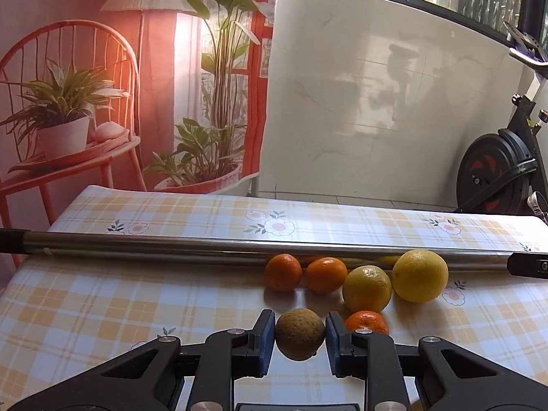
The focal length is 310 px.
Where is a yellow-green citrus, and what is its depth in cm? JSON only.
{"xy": [367, 288], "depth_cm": 27.2}
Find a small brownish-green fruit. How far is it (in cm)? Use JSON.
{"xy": [299, 334], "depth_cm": 13.0}
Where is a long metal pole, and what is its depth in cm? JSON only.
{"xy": [158, 248], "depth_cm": 30.2}
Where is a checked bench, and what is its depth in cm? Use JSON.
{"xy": [95, 303], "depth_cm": 25.2}
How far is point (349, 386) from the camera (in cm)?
22.8
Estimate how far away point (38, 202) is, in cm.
57.0
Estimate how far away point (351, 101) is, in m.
1.271
